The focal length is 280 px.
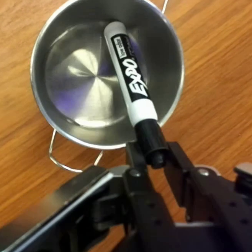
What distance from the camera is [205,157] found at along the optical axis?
265mm

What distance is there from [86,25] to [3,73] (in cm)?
7.6

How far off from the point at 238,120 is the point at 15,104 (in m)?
0.199

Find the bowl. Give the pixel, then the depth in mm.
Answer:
[164,63], 196 mm

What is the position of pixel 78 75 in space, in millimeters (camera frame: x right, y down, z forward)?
(-39, -41, 229)

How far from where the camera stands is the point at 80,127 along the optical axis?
0.727ft

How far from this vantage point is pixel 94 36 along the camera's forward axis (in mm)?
226

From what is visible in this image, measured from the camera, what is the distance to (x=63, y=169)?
239 mm

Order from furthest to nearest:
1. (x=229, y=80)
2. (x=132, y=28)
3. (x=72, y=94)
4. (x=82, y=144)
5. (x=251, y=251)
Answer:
(x=229, y=80)
(x=72, y=94)
(x=132, y=28)
(x=82, y=144)
(x=251, y=251)

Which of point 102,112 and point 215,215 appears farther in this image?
point 102,112

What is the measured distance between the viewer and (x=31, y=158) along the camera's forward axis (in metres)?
0.232

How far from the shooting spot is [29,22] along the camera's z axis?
0.713 ft

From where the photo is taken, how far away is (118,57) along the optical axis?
0.609 ft

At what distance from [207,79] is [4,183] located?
198mm

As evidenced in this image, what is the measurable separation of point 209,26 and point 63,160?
0.171 meters

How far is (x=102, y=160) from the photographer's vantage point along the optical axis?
24.7 cm

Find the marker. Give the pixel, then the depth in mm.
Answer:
(127, 66), 182 mm

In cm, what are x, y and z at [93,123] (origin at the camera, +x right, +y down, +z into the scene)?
(-2.8, -0.2, 23.4)

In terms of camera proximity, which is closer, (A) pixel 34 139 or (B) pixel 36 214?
(B) pixel 36 214
